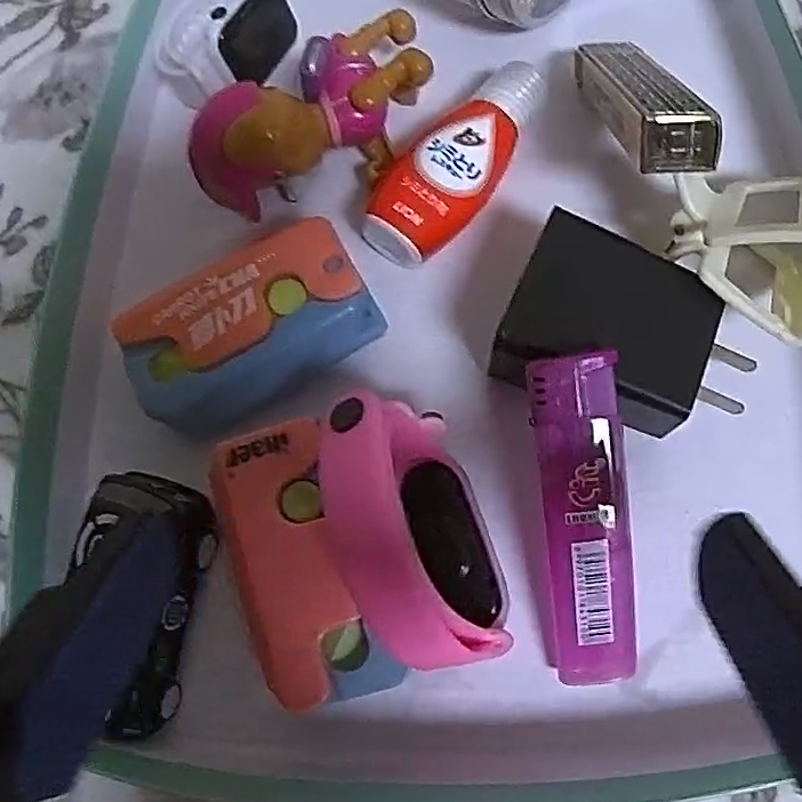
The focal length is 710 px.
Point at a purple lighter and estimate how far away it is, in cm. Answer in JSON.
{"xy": [583, 528], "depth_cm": 14.8}
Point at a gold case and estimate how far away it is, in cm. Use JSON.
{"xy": [650, 107], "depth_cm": 15.7}
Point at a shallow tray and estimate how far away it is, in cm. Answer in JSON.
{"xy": [89, 322], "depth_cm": 19.9}
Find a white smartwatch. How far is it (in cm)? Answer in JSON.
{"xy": [233, 33], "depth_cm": 21.4}
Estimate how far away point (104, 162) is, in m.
0.211
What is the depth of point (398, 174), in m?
0.194
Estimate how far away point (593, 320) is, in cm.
16.3
